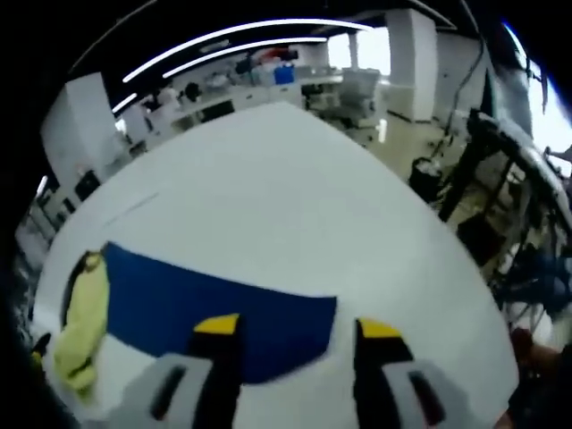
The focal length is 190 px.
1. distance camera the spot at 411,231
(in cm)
Approx. 19.4 centimetres
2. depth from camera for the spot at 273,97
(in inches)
Approx. 69.3 inches
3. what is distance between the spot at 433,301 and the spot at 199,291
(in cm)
Approx. 24.2 centimetres
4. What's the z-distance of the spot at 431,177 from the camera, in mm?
Approx. 1058 millimetres
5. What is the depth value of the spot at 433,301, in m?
Approx. 0.137 metres
